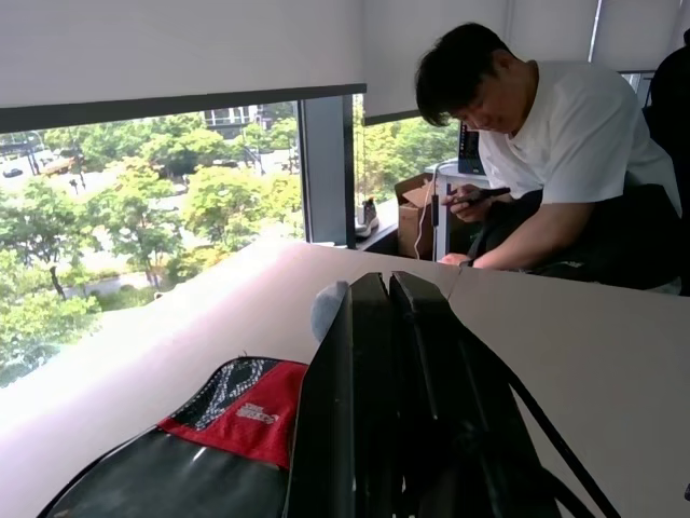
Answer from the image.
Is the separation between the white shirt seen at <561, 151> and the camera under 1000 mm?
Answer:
yes
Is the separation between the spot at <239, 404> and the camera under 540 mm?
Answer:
yes
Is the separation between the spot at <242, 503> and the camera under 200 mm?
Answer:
no
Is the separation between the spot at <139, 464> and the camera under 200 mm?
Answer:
no
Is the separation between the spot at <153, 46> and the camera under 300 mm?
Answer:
no
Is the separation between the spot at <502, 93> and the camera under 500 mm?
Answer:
no
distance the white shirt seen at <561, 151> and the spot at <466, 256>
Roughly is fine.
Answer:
294 mm
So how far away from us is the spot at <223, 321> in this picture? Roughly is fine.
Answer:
527 mm
